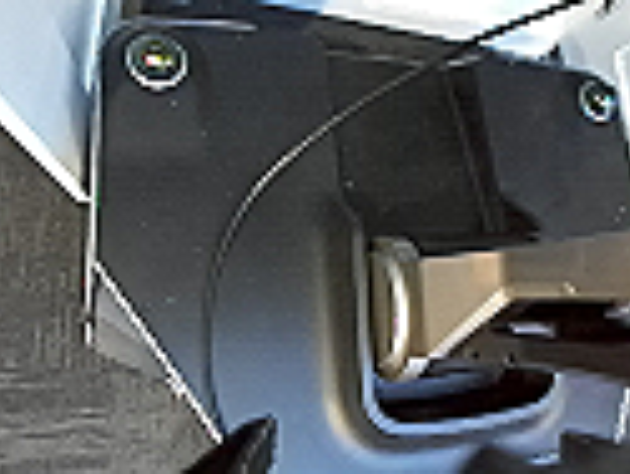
please estimate depth for pixel (x=309, y=350)
[cm] No need to be exact.
From the look of it, pixel (x=309, y=350) is 40 centimetres from the camera.
please estimate depth for pixel (x=189, y=335)
[cm] No need to be exact.
From the look of it, pixel (x=189, y=335) is 38 centimetres from the camera.
please estimate depth for pixel (x=163, y=330)
[cm] No need to be exact.
From the look of it, pixel (x=163, y=330) is 38 centimetres from the camera.
please estimate depth for pixel (x=239, y=214)
[cm] No need to be exact.
From the look of it, pixel (x=239, y=214) is 41 centimetres from the camera.
please estimate depth for pixel (x=582, y=128)
[cm] No need to be exact.
From the look of it, pixel (x=582, y=128) is 57 centimetres from the camera.
please estimate depth for pixel (x=360, y=294)
[cm] No need to be exact.
From the look of it, pixel (x=360, y=294) is 39 centimetres from the camera.
